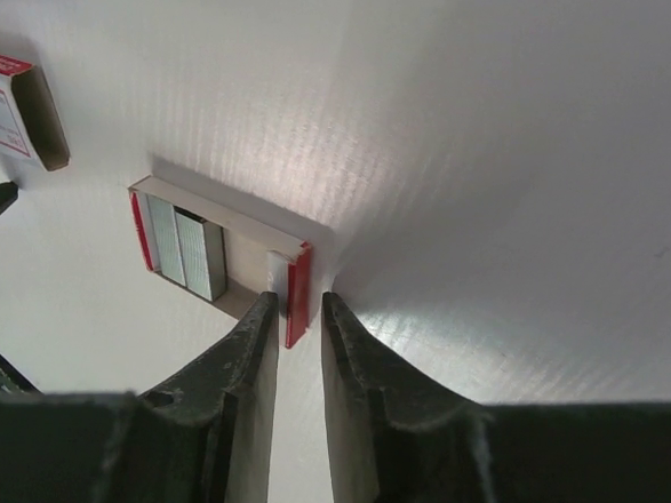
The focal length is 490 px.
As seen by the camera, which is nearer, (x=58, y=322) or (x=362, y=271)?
(x=362, y=271)

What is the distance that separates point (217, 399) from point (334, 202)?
70 mm

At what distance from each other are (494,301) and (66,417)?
10.5cm

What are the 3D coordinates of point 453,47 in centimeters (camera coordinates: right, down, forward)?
(2.2, -3.9, 9.4)

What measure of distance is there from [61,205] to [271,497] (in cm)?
18.4

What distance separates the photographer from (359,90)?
0.358 ft

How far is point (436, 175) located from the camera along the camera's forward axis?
110 mm

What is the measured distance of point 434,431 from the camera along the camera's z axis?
1.43 inches

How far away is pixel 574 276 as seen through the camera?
0.349 ft

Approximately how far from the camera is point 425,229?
0.392ft

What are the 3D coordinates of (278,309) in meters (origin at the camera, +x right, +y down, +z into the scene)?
(-0.016, 0.016, 0.139)

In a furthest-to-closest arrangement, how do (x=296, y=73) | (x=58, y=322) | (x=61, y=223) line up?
(x=58, y=322)
(x=61, y=223)
(x=296, y=73)

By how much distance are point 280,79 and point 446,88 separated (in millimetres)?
41

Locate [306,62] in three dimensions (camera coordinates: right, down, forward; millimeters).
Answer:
(-7, -44, 112)

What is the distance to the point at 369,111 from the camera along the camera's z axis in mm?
111

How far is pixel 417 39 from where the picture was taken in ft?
0.32

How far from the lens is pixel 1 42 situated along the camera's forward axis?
0.17 metres

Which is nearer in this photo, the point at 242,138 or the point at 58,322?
the point at 242,138

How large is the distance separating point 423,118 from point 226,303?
96mm

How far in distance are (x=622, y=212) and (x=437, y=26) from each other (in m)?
0.05

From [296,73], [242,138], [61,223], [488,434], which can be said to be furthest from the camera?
[61,223]

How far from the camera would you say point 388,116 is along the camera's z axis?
109mm

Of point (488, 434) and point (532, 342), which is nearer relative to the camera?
point (488, 434)
